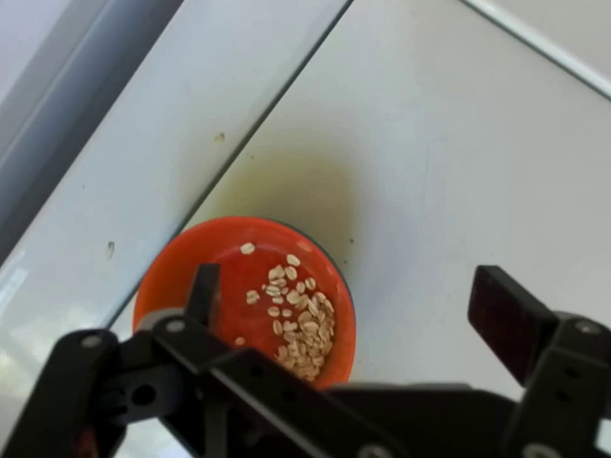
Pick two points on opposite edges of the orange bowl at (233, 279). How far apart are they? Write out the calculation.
Real size ≈ 10.9 cm
Edge pixels: (154, 261), (354, 321)
Size in pixels = sqrt((354 - 154)^2 + (321 - 261)^2) = 209 px
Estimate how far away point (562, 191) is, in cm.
27.5
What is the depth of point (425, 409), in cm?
9.0
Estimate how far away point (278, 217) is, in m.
0.297
